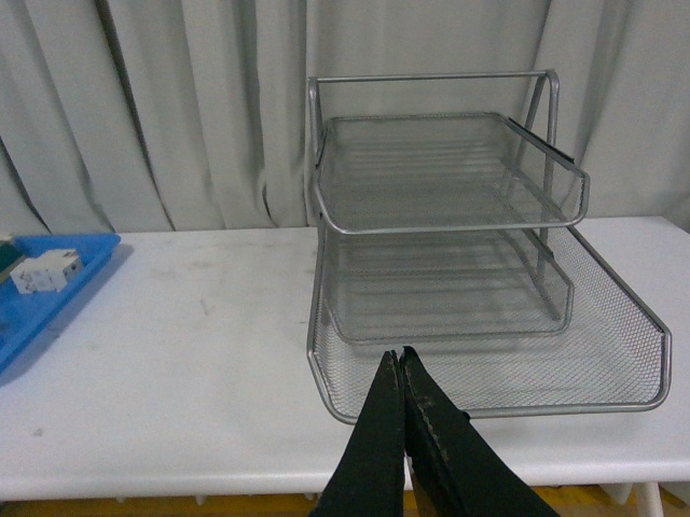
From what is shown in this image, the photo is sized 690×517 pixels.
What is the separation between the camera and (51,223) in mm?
749

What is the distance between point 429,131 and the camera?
67.6 centimetres

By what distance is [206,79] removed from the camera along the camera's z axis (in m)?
0.595

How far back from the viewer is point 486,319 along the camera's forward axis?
53.1cm

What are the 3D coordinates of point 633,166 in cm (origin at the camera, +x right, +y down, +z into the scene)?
(47.4, -16.0, 70.0)

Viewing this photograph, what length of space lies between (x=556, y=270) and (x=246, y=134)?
47.1cm

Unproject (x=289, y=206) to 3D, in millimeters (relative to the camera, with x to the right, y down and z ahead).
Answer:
(-94, -97, 724)

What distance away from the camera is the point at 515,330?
51.1cm

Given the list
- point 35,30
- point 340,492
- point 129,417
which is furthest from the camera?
point 35,30

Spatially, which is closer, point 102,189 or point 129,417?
point 129,417

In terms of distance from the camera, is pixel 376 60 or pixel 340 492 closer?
pixel 340 492

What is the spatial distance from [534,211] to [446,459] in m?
0.475

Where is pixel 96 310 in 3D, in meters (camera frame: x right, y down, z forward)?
(-0.334, 0.063, 0.572)

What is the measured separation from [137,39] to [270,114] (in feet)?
0.654

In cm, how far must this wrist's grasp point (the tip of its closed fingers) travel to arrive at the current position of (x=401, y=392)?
1.9

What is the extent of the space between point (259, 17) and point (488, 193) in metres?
0.416

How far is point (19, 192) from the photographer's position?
0.714 m

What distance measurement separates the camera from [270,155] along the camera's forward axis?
65.9 centimetres

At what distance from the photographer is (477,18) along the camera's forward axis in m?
0.587

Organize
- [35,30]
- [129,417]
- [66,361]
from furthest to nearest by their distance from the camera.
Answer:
1. [35,30]
2. [66,361]
3. [129,417]

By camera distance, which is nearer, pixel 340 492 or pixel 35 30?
pixel 340 492

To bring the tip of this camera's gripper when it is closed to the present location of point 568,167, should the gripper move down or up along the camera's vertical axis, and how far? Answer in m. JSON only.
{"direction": "up", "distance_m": 0.121}

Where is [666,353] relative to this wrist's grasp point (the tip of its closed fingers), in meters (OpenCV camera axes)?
(0.219, 0.041, 0.199)

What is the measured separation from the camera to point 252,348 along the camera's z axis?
19.69 inches

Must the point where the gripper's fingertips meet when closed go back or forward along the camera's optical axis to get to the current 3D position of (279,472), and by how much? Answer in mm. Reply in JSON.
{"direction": "forward", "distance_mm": 266}

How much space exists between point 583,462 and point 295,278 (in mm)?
408

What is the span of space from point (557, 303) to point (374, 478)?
479 millimetres
